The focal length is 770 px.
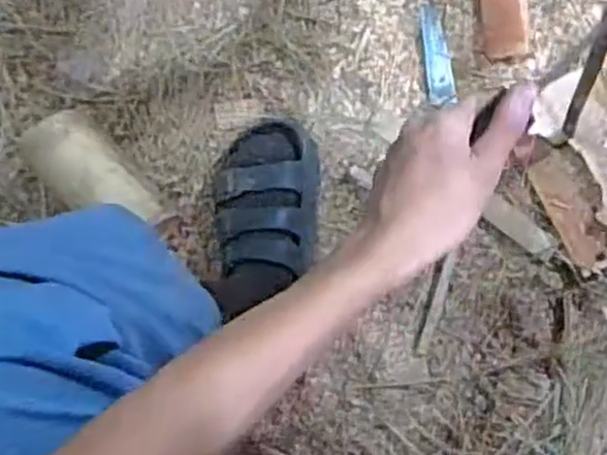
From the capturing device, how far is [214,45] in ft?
2.91

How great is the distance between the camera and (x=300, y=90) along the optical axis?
0.87m

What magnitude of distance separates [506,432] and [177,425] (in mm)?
506

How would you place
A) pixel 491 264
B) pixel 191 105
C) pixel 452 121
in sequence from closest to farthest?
pixel 452 121, pixel 491 264, pixel 191 105

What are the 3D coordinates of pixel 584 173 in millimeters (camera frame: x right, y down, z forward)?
(294, -56, 764)

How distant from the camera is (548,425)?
0.77 metres

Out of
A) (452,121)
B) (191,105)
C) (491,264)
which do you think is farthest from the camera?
(191,105)

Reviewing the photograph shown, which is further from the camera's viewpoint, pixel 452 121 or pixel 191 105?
pixel 191 105

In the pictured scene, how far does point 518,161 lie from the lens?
790mm

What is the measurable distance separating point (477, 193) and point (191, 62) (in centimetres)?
52.7

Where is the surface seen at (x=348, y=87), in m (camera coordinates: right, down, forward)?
(0.054, -0.154, 0.852)

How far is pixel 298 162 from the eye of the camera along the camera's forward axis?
0.83 meters

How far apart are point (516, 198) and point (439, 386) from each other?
22.0cm

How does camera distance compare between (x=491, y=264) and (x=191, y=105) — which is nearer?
(x=491, y=264)

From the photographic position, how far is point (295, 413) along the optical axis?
86.1 centimetres

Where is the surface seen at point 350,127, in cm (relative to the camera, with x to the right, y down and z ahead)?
(5.6, -11.0, 85.4)

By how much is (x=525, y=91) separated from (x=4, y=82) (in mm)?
694

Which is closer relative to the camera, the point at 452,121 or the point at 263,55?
the point at 452,121

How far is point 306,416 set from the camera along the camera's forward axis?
857 mm

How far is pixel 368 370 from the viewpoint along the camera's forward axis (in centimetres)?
84.2

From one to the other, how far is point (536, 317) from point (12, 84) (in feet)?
2.13

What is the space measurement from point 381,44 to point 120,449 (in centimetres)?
59.0

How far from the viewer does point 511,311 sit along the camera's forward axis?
2.612ft
